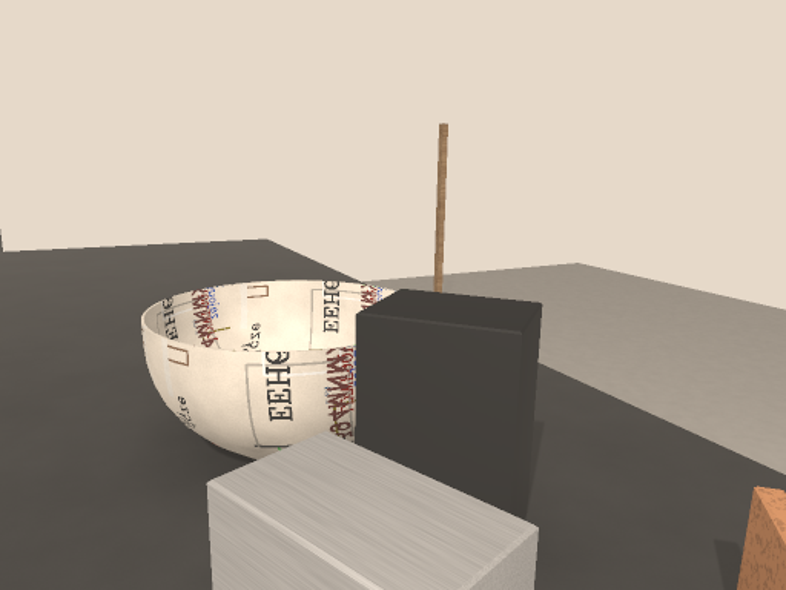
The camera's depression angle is 13°.
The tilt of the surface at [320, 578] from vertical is 0°.
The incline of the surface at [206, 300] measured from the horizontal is 89°.
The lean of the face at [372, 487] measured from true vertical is 90°.
